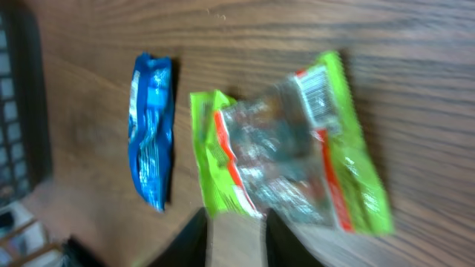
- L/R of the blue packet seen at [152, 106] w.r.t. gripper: Left
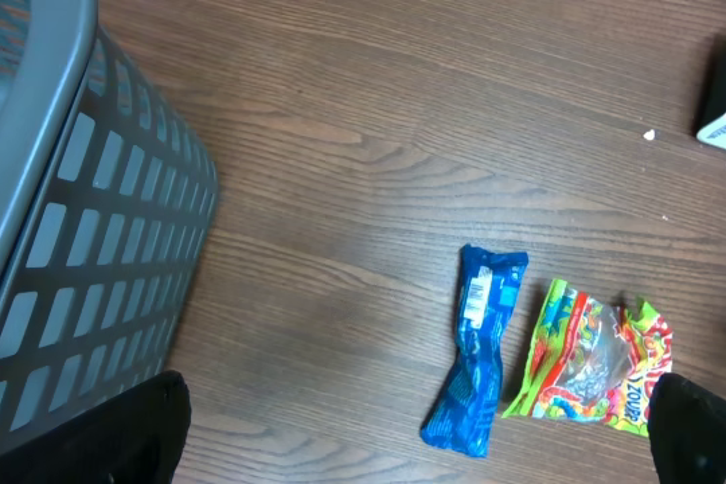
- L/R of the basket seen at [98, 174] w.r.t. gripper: Left
